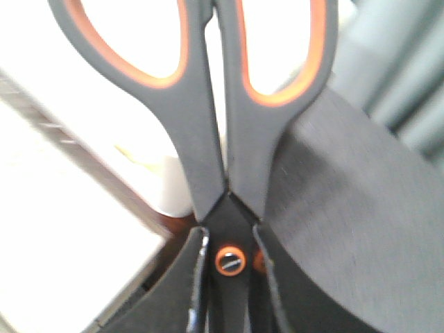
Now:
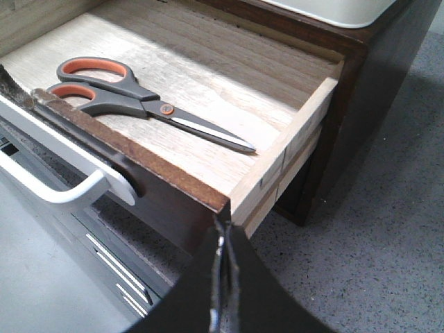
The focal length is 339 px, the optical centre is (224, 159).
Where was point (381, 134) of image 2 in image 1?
hidden
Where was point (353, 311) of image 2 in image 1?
out of view
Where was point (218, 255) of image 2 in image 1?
on the gripper
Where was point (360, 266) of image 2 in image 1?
out of view
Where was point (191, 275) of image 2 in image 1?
on the gripper
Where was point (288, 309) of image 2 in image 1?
on the gripper
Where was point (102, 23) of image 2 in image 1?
out of view
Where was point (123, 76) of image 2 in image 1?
out of view
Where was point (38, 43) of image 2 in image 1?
out of view
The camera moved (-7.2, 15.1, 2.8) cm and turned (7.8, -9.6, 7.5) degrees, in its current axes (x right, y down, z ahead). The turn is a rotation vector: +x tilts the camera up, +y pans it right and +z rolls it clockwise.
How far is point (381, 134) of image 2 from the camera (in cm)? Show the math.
Match in image 1: hidden, so can't triangulate
Depth ≈ 43.4 cm
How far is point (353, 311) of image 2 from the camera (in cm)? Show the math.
Match in image 1: out of view, so can't triangulate
Depth ≈ 29.2 cm
